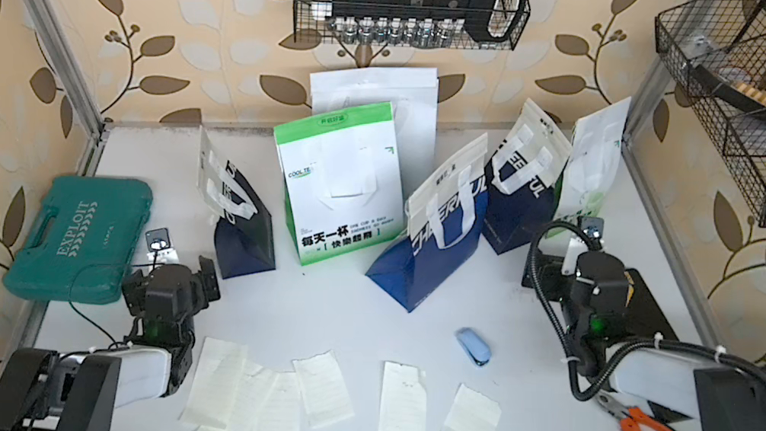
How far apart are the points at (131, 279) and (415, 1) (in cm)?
60.4
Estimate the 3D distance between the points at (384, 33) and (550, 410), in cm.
63.7
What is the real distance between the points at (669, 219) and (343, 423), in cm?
77.7
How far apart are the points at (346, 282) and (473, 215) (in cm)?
25.4
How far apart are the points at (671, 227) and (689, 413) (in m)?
0.685
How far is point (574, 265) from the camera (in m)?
0.727
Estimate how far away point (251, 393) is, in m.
0.874
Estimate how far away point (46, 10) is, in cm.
102.8
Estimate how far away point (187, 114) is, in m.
1.258
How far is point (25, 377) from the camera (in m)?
0.479
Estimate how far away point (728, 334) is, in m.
0.962
